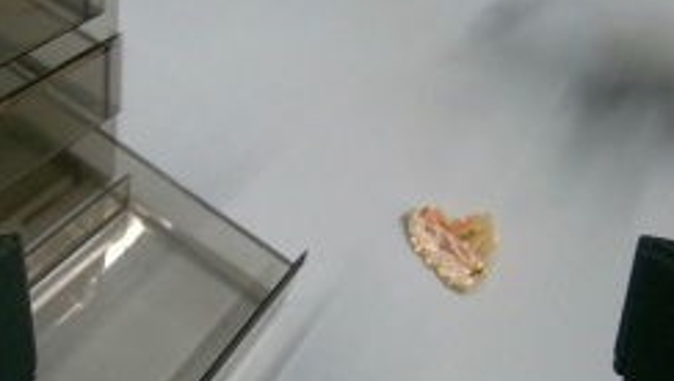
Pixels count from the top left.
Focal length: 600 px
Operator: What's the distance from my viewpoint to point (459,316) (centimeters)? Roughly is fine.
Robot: 23 centimeters
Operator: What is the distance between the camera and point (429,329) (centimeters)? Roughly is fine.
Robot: 22 centimeters
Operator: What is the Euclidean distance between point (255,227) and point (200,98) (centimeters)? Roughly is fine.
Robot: 8 centimeters
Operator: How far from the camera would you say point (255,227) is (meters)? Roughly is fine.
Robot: 0.23 meters
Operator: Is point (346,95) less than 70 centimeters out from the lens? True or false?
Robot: true
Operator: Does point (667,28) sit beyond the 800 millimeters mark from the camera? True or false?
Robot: false
